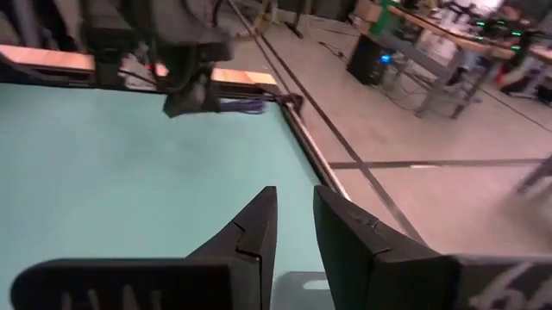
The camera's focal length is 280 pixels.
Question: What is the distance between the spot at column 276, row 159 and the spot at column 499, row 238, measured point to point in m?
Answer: Approx. 2.006m

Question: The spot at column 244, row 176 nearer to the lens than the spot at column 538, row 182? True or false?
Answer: True

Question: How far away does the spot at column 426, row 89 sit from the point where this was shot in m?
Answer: Approx. 3.355m

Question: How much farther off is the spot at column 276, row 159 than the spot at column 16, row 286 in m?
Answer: Approx. 0.491m

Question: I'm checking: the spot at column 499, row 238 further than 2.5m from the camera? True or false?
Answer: False

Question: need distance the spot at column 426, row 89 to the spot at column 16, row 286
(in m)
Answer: Approx. 3.900m

